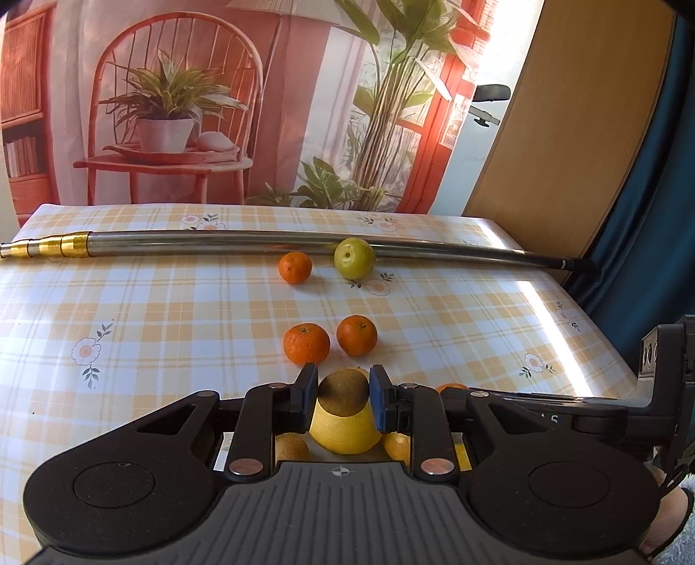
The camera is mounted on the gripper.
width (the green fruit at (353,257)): 0.047 meters
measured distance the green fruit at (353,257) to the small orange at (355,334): 0.106 meters
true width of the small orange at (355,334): 0.036 meters
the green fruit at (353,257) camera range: 0.359 meters
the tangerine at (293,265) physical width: 0.037 meters
